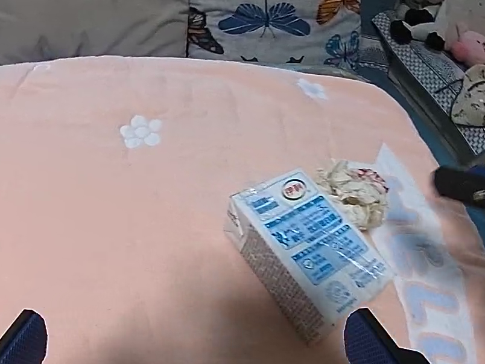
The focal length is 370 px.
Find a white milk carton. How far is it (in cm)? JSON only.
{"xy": [315, 265], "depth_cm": 21.1}
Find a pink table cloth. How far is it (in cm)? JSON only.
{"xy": [67, 188], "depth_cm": 28.9}
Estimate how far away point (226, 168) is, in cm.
31.8
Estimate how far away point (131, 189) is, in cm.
29.4
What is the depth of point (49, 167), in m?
0.30
